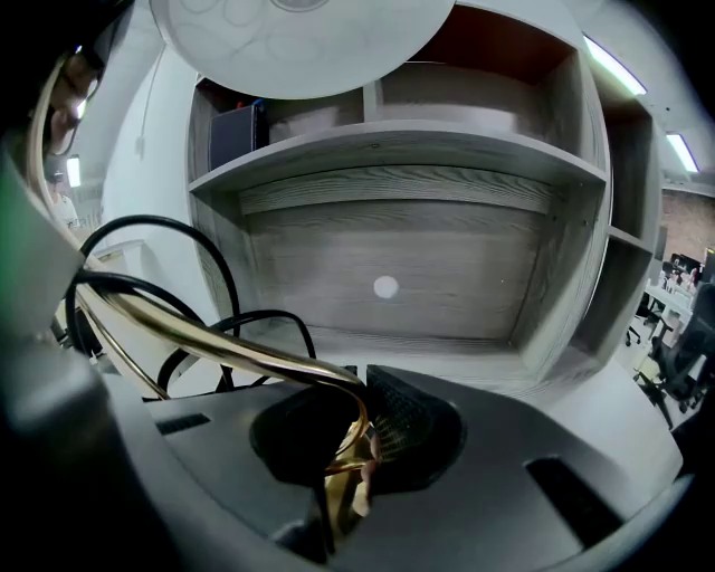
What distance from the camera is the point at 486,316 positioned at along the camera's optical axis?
0.986 ft

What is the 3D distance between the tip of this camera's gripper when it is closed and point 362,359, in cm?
20.8

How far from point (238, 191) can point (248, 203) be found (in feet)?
0.12

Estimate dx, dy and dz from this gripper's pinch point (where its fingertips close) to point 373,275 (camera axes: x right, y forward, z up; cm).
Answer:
(2.9, 22.0, 6.9)

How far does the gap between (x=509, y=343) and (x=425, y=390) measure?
37.2cm

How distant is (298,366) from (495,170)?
33.5 centimetres

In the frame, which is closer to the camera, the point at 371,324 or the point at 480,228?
the point at 480,228

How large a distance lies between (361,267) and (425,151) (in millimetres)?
219

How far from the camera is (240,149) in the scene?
0.615 feet

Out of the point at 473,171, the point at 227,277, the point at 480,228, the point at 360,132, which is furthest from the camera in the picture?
the point at 227,277

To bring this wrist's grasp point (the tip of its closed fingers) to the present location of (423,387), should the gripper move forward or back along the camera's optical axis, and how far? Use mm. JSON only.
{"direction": "back", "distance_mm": 35}

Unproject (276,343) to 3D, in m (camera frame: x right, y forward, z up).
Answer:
(-0.188, 0.336, -0.132)

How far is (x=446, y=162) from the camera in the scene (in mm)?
194

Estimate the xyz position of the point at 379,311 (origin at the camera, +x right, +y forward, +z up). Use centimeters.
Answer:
(3.6, 35.2, -5.9)

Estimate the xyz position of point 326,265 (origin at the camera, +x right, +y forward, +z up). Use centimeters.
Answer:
(-7.2, 33.8, 3.7)

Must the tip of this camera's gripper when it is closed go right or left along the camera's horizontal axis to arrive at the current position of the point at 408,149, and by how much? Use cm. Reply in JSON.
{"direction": "right", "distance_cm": 6.0}

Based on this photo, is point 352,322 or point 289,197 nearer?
point 289,197

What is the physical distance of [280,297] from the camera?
1.275 feet

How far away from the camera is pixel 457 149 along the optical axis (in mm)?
143

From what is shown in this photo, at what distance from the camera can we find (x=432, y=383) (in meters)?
0.07

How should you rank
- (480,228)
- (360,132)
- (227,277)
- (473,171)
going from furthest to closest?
(227,277)
(480,228)
(473,171)
(360,132)

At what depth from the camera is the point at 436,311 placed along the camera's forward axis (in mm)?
323

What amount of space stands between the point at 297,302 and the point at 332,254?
0.15 meters

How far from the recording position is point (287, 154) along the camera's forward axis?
15.6 centimetres

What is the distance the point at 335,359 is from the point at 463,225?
0.33 m

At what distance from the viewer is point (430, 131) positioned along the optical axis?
11.4cm
